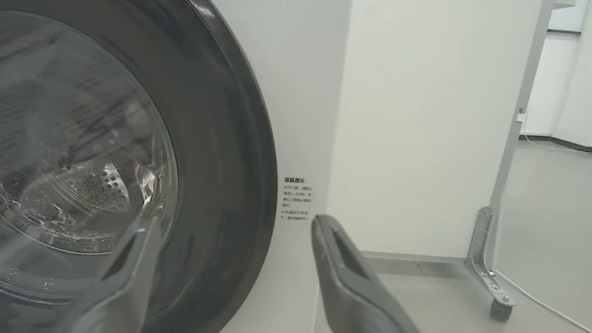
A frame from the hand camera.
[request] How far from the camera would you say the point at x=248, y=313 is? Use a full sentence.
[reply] The camera is separated from the point at x=248, y=313 by 44.4 centimetres.
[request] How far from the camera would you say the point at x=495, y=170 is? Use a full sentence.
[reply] The camera is separated from the point at x=495, y=170 by 107.7 centimetres.
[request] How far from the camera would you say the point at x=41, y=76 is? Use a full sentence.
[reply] The camera is separated from the point at x=41, y=76 by 37.1 centimetres.
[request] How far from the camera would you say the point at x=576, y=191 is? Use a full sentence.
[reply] The camera is separated from the point at x=576, y=191 by 220.5 centimetres.
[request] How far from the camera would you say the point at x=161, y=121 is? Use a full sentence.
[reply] The camera is separated from the point at x=161, y=121 by 37.5 centimetres.
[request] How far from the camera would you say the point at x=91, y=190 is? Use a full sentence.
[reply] The camera is separated from the point at x=91, y=190 by 41.8 centimetres.
